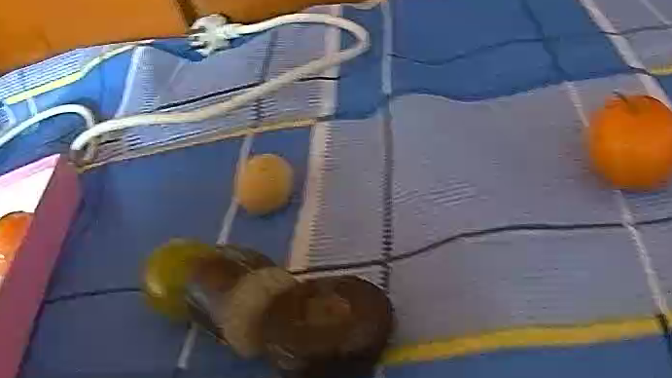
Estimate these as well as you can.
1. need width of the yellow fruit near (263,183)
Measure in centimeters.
2.8 centimeters.
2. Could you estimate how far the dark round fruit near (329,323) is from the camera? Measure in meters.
0.185 meters.
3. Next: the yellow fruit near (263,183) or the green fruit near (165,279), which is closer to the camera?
The green fruit.
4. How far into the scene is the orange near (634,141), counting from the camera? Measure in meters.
0.204 meters.
